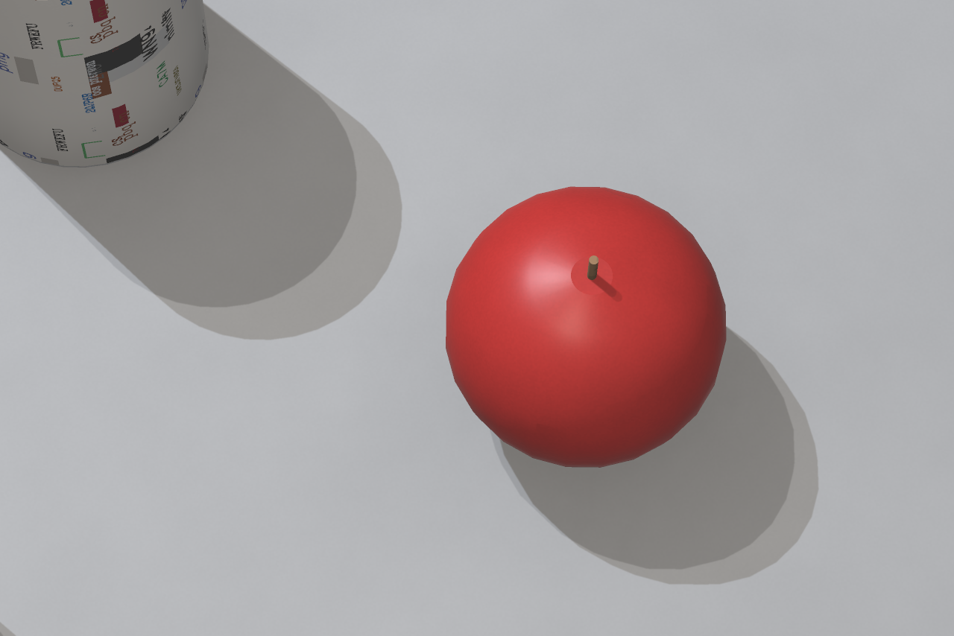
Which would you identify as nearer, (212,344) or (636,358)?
(636,358)

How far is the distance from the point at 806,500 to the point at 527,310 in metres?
0.108

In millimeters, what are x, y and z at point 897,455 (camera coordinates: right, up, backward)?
(118, -39, -867)

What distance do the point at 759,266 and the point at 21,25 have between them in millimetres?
224

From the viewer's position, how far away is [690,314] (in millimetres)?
817

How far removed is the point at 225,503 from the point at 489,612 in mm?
80

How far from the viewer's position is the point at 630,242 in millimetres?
816

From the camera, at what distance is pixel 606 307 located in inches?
31.79

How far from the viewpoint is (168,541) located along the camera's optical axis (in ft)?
2.803

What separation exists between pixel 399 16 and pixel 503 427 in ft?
0.501

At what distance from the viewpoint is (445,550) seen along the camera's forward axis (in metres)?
0.855

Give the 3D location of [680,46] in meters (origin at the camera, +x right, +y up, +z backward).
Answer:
(0.060, 0.080, -0.916)

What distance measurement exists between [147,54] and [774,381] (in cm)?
19.8

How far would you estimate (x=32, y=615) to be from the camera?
0.845 meters

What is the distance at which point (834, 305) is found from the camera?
0.885 metres

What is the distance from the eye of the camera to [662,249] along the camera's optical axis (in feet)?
2.686

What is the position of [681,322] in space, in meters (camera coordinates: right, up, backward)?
(0.054, -0.001, -0.814)

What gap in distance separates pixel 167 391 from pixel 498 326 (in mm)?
111

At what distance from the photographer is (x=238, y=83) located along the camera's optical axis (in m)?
0.909
